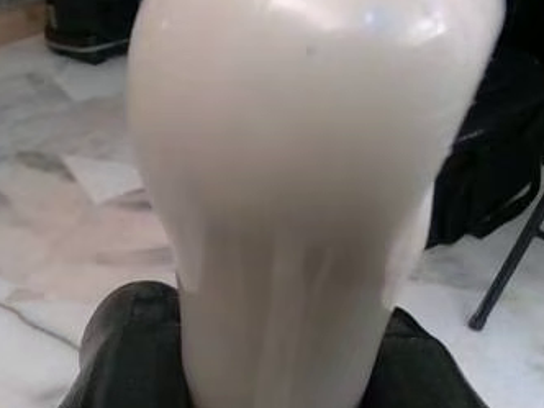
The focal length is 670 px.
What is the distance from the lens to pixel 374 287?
0.061 metres

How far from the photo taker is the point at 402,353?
75 millimetres

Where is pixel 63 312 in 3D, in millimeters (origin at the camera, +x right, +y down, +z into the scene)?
(-373, 192, 1152)

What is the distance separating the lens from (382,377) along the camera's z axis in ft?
0.238

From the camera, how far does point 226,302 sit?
6.1 centimetres

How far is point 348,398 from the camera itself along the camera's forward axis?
0.229 feet

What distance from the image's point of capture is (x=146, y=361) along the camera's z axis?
0.231 ft

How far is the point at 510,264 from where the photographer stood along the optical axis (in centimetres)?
111.8

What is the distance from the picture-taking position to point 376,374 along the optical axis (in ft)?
0.242

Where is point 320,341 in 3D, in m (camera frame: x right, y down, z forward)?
(0.004, 0.013, 0.062)

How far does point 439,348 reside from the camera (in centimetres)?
7.5

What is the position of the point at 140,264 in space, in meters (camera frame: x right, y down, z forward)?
(-0.255, 0.116, 1.265)
